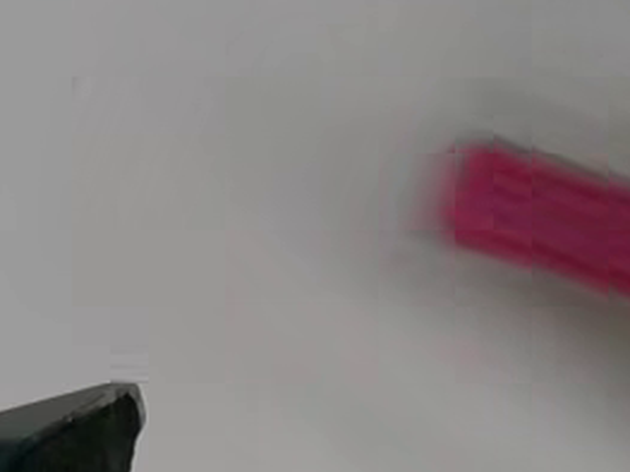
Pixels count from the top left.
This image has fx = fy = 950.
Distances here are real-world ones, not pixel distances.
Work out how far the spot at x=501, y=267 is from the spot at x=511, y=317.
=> About 1.2 cm
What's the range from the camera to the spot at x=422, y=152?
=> About 23.1 cm
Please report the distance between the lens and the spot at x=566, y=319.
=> About 20.2 cm
